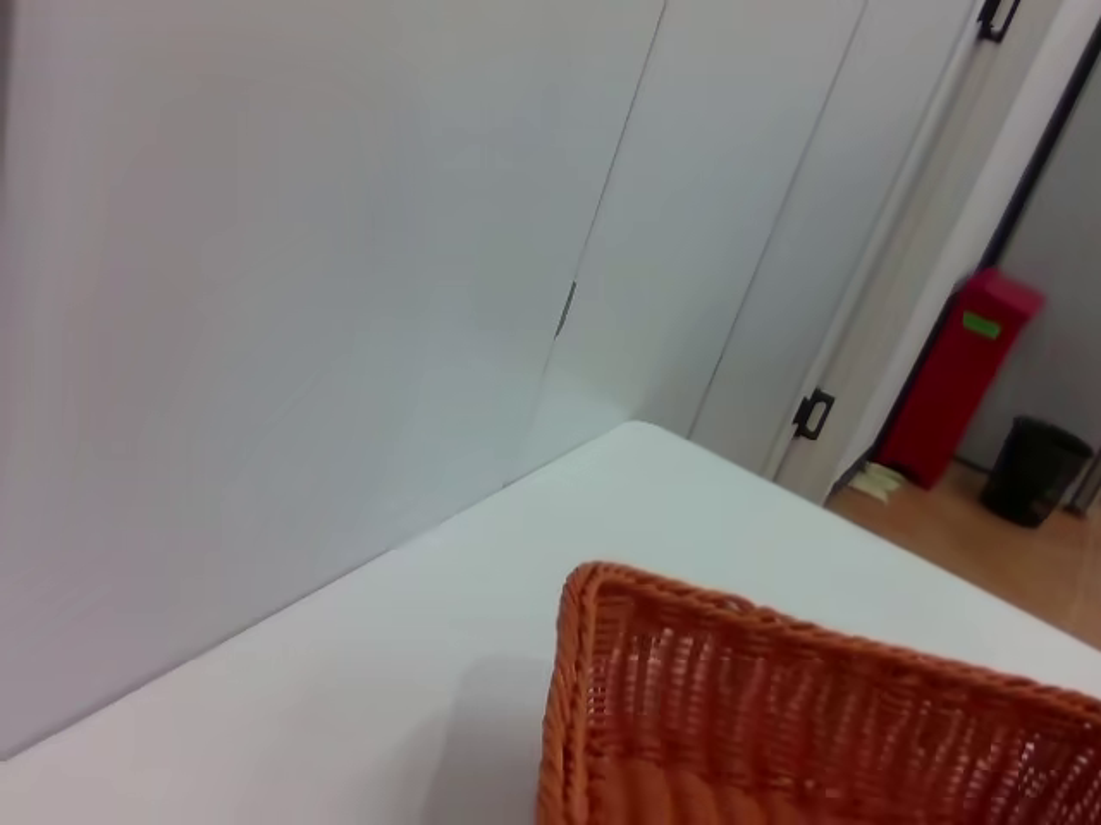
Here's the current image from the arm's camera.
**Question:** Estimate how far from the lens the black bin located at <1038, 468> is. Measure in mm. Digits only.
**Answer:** 3309

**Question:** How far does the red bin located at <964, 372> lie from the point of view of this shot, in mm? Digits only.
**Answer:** 3254

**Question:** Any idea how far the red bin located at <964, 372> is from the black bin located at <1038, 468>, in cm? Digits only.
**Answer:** 39.5

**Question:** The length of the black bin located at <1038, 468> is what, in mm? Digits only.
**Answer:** 331

